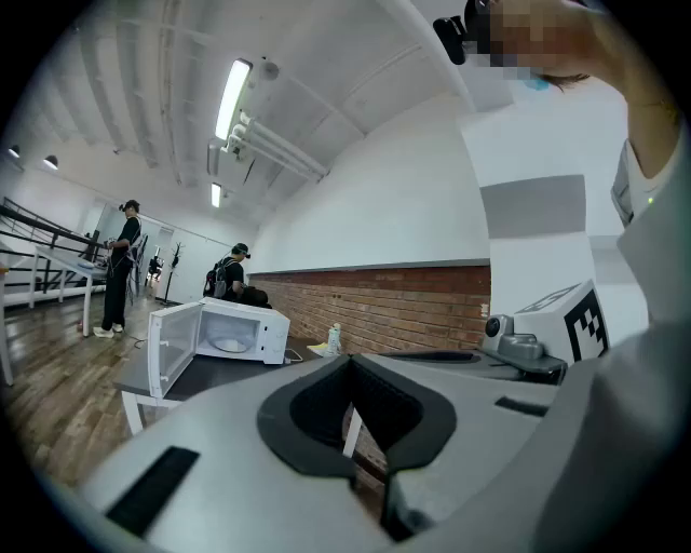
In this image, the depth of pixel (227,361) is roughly 63 centimeters.
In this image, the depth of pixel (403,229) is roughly 96 centimeters.
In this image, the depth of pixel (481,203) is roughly 64 centimeters.
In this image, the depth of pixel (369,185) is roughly 131 centimeters.
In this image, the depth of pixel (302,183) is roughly 276 centimeters.
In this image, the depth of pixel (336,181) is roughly 179 centimeters.
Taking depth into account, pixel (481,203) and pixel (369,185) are 92 centimeters apart.
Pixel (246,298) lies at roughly 179 centimeters from the camera.
